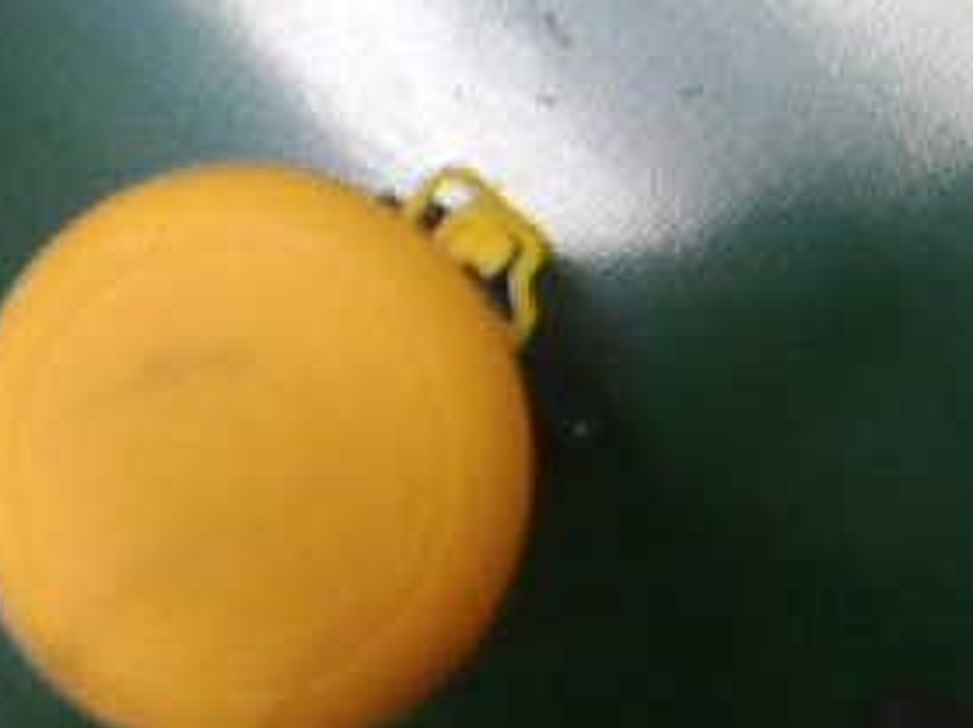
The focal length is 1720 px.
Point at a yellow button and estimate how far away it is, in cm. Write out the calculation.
Location: (250, 453)
Endpoints: (36, 257), (450, 670)
Apparent size = √((450 − 36)² + (670 − 257)²) = 585 px
Physical size ≈ 3.9 cm
Depth = focal length × physical size / apparent size = 1720 × 3.9 / 585 = 11.5 cm
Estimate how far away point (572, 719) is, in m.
0.18
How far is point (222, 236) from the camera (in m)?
0.11
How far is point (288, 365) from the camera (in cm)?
10.9
